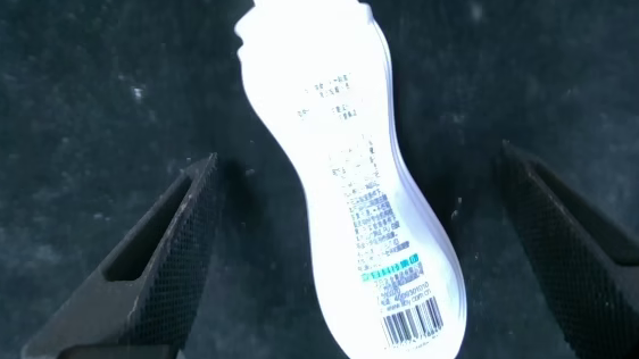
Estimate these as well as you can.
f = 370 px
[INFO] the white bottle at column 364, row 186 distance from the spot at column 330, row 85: 2.9 cm
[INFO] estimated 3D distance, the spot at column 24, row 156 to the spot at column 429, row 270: 13.9 cm
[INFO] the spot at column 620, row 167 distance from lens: 14.6 cm
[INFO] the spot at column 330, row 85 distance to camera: 9.8 cm
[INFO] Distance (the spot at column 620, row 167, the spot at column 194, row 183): 16.4 cm
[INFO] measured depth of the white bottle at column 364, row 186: 10.4 cm
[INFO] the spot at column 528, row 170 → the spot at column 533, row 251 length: 2.3 cm
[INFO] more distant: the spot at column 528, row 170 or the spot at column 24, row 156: the spot at column 24, row 156
